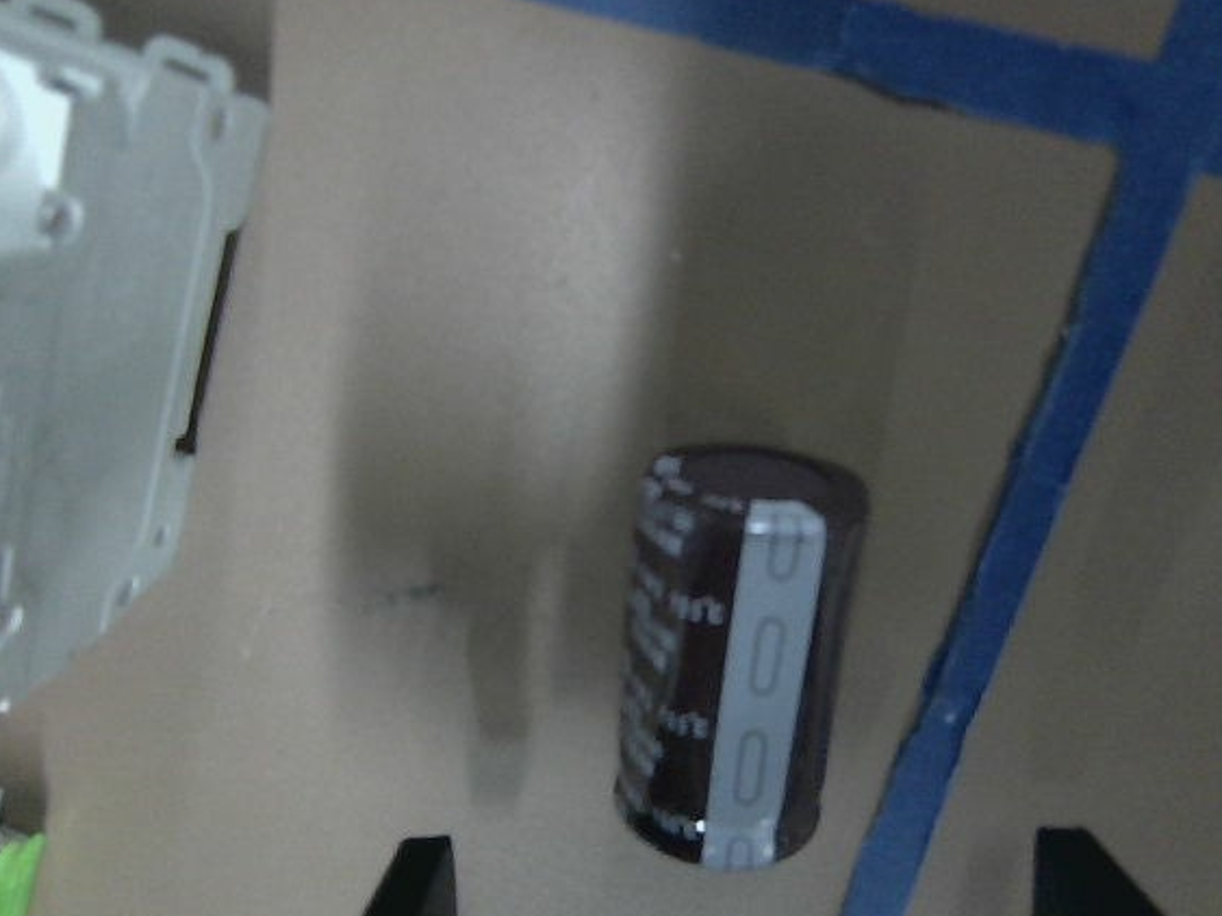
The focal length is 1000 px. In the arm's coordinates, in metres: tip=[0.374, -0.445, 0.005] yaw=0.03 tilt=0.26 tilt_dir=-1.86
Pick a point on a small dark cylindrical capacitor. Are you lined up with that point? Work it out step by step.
Small dark cylindrical capacitor: pixel (747, 530)
Spot straight below the gripper: (737, 826)
Error right in the image ≈ 0.001 m
Error up in the image ≈ 0.065 m
Image right, in the arm's axes = (cos(yaw), sin(yaw)) = (cos(0.03), sin(0.03)) = (1.000, 0.030)
Image up, in the arm's axes = (-sin(yaw), cos(yaw)) = (-0.030, 1.000)
Move = error right × image right + error up × image up = 0.001 × (1.000, 0.030) + 0.065 × (-0.030, 1.000) = (-0.001, 0.065) m
New position = tip + move = (0.374, -0.445) + (-0.001, 0.065) = (0.373, -0.380) m
Distance to move = √((-0.001)² + 0.065²) = 0.065 m
Lined up (within 0.02 m)? 0.065 ≥ 0.02, so no
